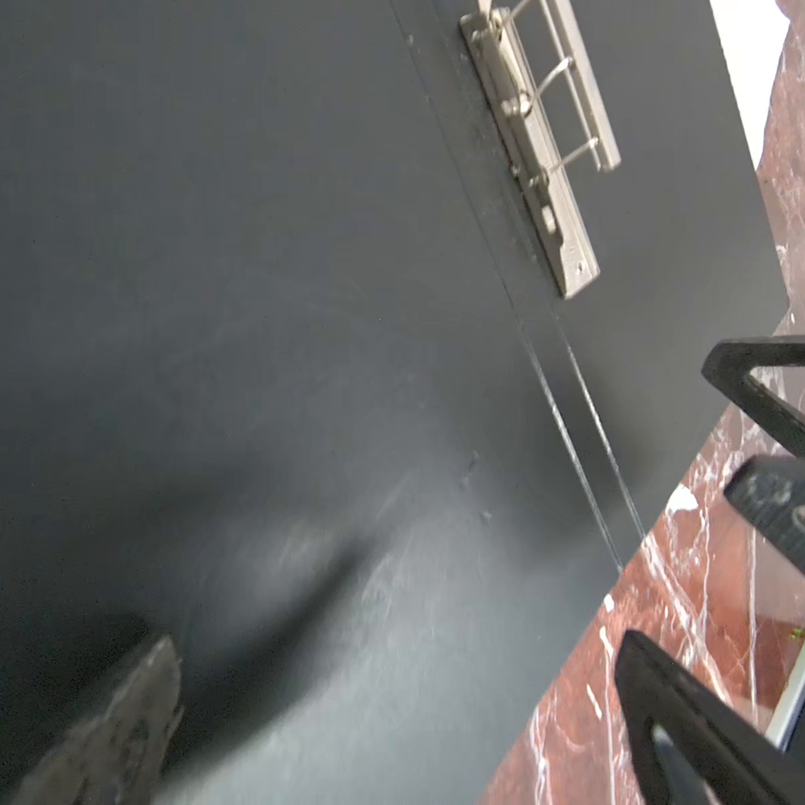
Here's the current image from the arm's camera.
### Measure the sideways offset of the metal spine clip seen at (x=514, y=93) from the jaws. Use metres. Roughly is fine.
0.05m right, roughly.

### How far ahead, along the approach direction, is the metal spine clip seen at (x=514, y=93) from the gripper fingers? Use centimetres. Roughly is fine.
Around 13cm forward.

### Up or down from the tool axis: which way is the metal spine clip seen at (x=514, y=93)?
Move the gripper up.

